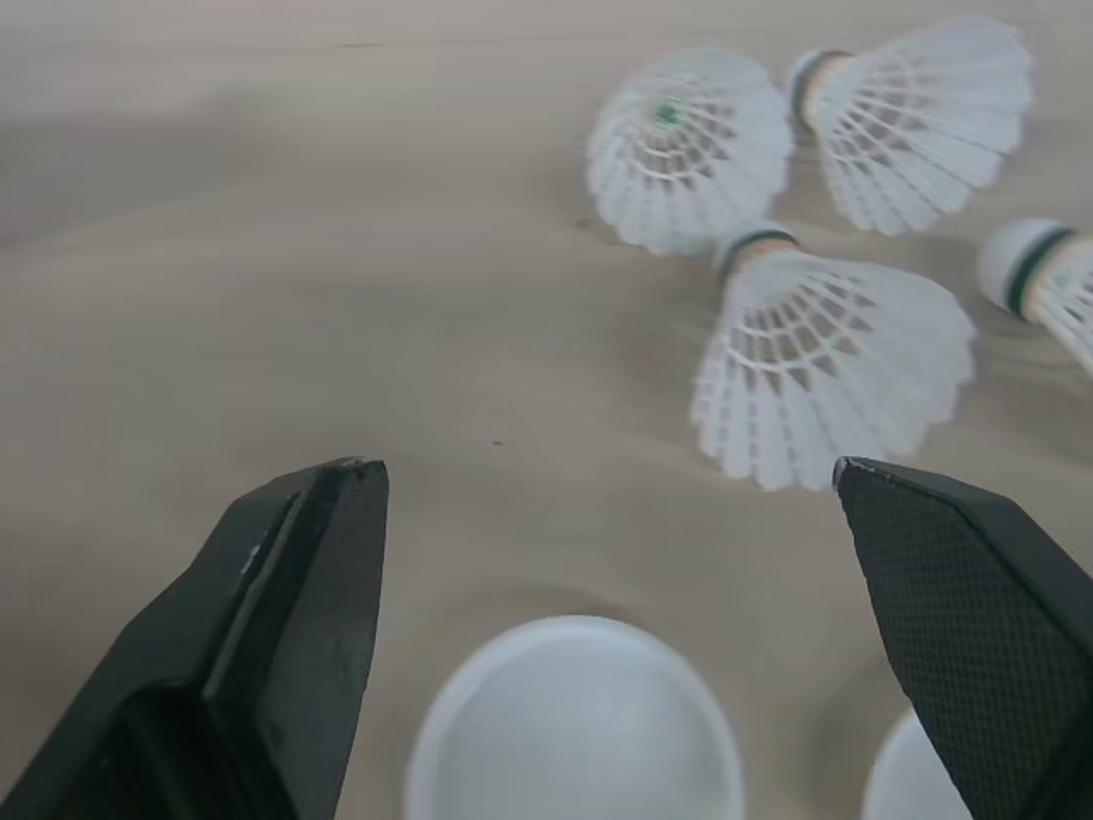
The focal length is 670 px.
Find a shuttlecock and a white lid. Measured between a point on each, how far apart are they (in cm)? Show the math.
Shuttlecock: pixel (916, 118), depth ≈ 20.8 cm
White lid: pixel (574, 718), depth ≈ 13.8 cm
Offset in the image plane ≈ 19.1 cm
Depth offset = 20.8 - 13.8 = 7.0 cm
Distance = √(offset in the image plane² + depth offset²) = √(19.1² + 7.0²) = 20.3 cm
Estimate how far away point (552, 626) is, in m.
0.145
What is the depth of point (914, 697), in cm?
8.0
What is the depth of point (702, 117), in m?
0.220
